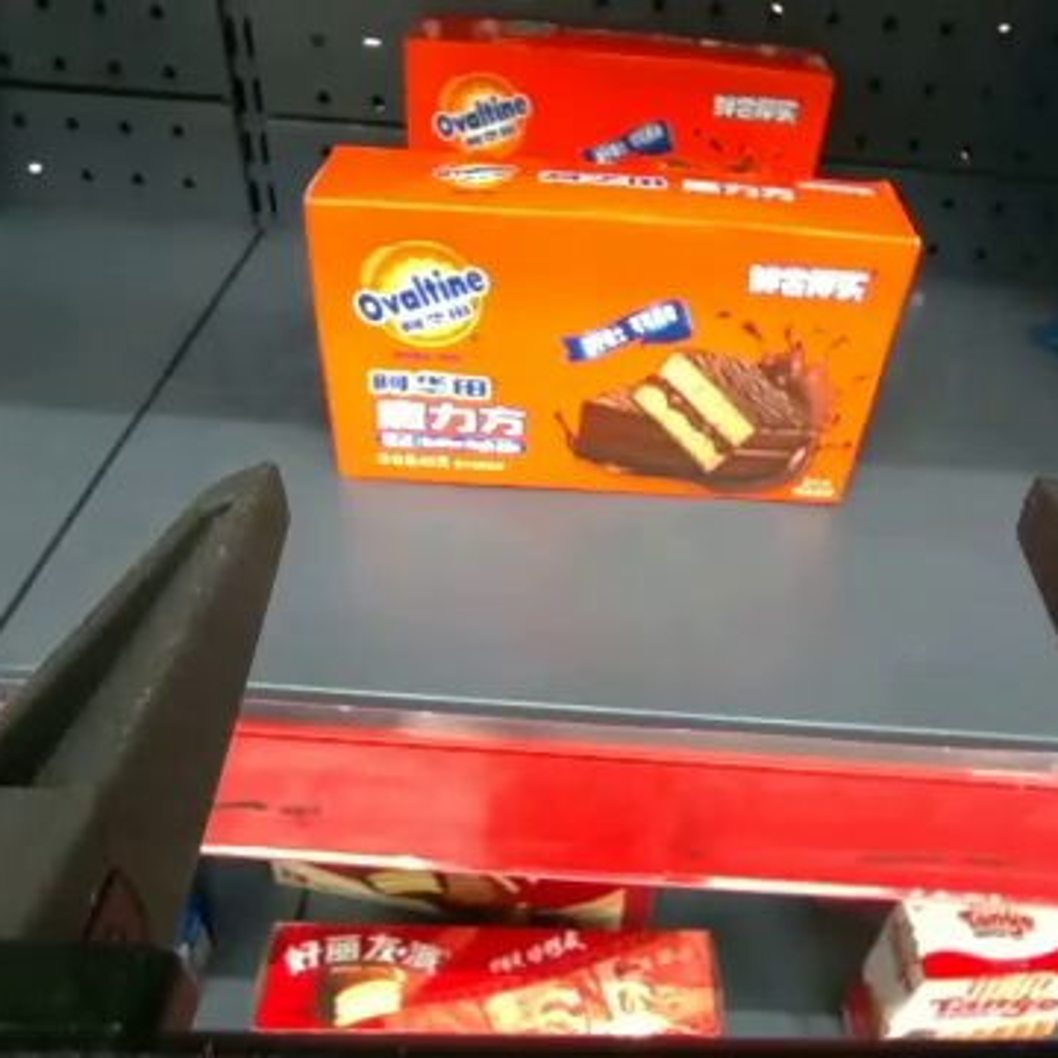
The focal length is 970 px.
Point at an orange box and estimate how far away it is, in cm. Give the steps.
Pixel: (609, 324)
Edges: (320, 309), (888, 348)
Size in the image = √((888 − 320)² + (348 − 309)²) = 569 px
Actual size ≈ 17.9 cm
Distance = focal length × actual size ÷ size in the image = 970 × 17.9 ÷ 569 = 30.5 cm
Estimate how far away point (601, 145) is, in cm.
41.5
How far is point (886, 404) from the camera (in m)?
0.410
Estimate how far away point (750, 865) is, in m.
0.279
